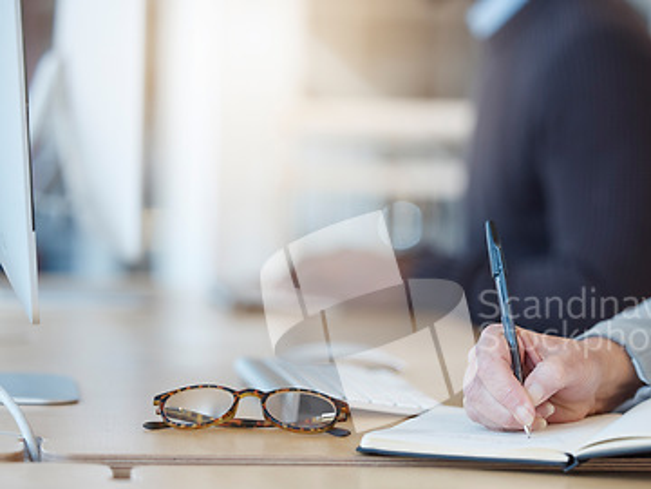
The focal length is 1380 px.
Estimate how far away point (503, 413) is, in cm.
86.6
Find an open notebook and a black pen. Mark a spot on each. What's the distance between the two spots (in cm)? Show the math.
Open notebook: pixel (583, 433), depth ≈ 86.9 cm
Black pen: pixel (503, 299), depth ≈ 89.2 cm
Gap across the image ≈ 9.8 cm
Depth gap = 89.2 - 86.9 = 2.3 cm
Straight-line distance = sqrt(gap across the image^2 + depth gap^2) = sqrt(9.8^2 + 2.3^2) = 10.1 cm
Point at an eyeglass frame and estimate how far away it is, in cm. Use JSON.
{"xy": [248, 422], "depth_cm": 90.7}
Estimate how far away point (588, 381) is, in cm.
93.1
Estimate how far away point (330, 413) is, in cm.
90.1
